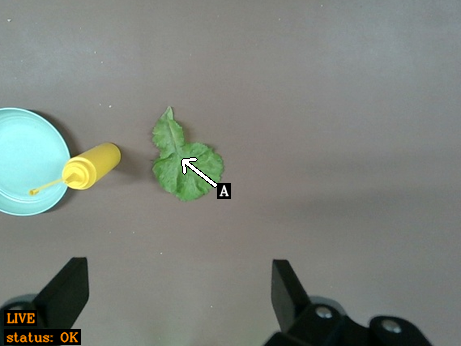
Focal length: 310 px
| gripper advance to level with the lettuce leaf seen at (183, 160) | 40.0 centimetres. |
